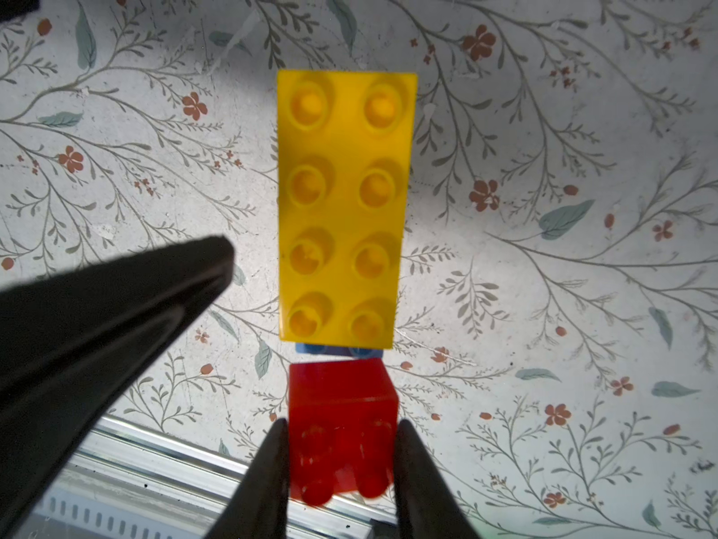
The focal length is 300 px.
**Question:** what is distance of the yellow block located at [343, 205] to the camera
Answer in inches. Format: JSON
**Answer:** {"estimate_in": 2.9}

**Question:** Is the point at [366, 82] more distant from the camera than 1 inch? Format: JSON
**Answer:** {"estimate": true}

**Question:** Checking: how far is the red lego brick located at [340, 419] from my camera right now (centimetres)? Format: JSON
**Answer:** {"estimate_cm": 8.5}

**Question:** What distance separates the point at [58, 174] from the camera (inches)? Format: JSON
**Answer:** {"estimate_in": 7.2}

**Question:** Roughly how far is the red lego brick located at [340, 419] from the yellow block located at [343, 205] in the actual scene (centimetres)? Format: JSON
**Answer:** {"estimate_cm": 5.5}

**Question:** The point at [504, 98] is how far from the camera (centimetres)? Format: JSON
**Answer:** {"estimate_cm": 17.1}

